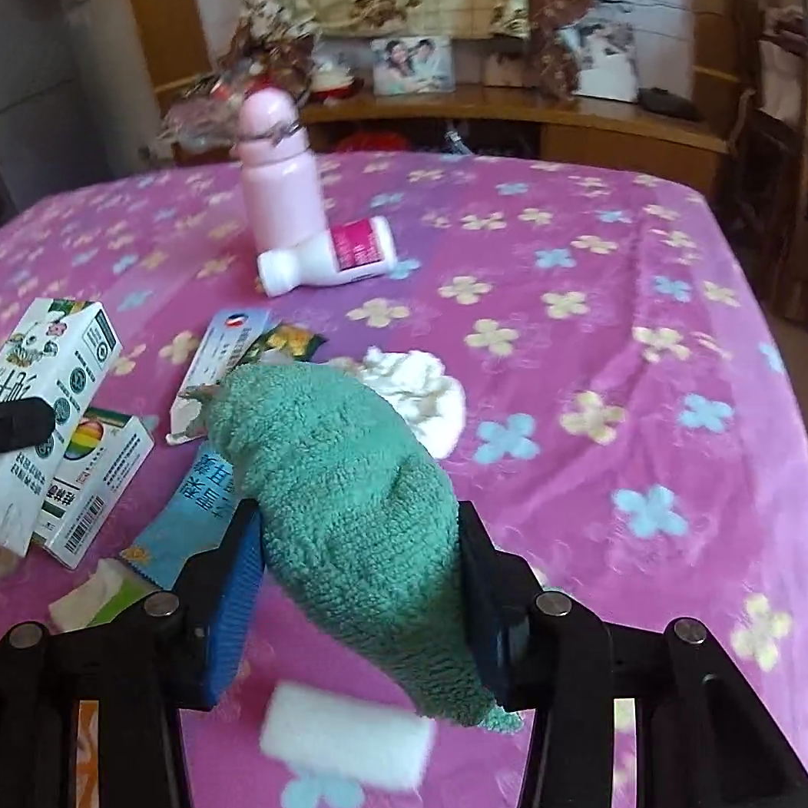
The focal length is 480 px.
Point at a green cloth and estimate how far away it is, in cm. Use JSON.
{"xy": [349, 501], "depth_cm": 10.5}
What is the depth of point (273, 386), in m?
0.124
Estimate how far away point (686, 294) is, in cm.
32.7
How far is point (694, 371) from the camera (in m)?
0.267
